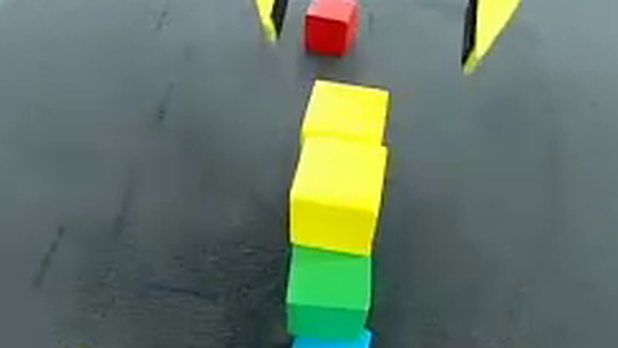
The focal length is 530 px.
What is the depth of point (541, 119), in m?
0.329
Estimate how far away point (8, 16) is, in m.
0.421
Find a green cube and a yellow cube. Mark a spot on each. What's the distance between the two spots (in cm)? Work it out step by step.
Green cube: pixel (329, 283), depth ≈ 19.0 cm
Yellow cube: pixel (336, 195), depth ≈ 18.1 cm
Difference across the image ≈ 3.3 cm
Depth difference = 19.0 − 18.1 = 0.9 cm
Straight-line distance = √(difference across the image² + depth difference²) = √(3.3² + 0.9²) = 3.4 cm
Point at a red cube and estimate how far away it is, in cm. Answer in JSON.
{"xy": [336, 16], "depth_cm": 35.0}
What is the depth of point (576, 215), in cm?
27.9
